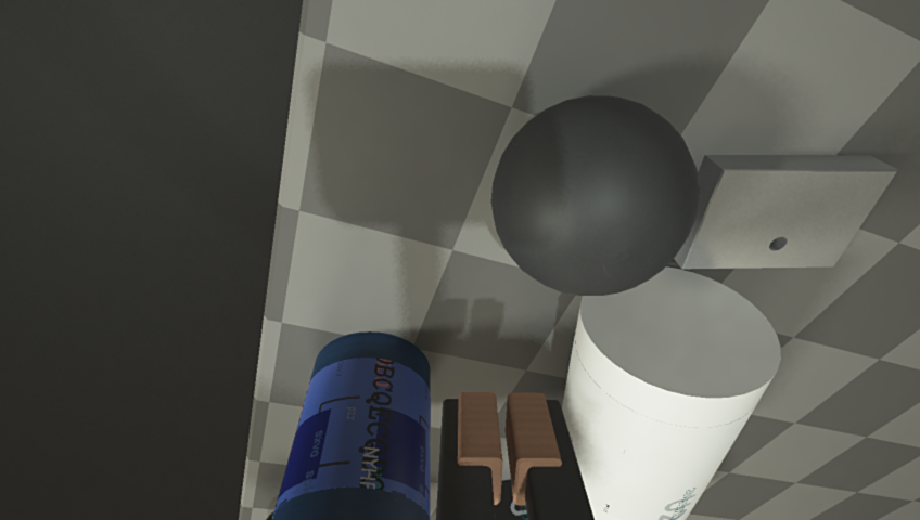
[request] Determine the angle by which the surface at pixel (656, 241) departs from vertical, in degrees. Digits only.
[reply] 69
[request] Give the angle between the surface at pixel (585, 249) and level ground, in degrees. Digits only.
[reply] 22
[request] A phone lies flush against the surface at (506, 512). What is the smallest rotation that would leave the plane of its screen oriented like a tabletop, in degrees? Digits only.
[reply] 90
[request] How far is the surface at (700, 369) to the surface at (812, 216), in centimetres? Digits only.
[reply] 7.3
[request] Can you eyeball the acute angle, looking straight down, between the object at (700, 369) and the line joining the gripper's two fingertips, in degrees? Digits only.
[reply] 88
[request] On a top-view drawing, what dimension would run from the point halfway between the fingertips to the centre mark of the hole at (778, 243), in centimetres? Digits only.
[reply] 11.2
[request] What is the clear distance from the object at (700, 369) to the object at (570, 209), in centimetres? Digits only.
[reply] 2.1
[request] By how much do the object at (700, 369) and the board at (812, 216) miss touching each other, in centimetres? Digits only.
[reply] 0.6
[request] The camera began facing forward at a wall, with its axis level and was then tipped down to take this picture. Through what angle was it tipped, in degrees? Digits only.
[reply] 53
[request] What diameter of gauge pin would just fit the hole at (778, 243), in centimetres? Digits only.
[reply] 0.6
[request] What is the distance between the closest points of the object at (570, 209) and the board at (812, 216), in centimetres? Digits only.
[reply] 2.4
